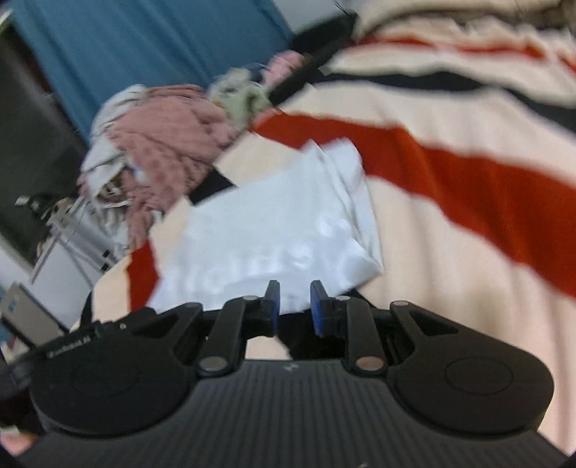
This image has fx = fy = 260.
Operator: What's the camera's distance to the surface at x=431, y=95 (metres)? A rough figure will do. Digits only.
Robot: 0.34
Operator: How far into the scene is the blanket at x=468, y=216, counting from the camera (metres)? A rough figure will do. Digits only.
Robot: 0.20
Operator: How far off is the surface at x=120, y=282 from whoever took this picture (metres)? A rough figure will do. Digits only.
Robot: 0.48
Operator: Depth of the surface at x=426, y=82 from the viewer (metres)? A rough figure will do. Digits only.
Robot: 0.37
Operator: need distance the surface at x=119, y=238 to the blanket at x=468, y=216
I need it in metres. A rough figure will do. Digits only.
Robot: 1.30
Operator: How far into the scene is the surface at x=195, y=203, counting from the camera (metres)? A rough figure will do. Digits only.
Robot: 0.53
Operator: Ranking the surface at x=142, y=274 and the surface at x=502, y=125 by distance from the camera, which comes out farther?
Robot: surface at x=142, y=274
